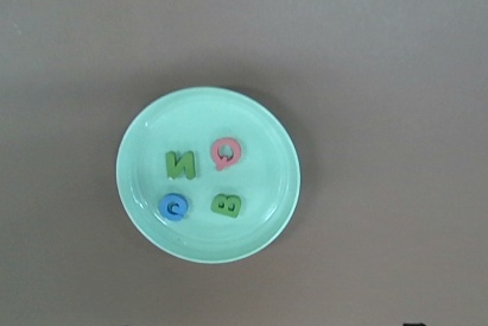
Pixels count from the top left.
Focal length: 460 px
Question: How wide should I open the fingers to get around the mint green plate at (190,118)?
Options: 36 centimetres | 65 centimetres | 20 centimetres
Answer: 20 centimetres

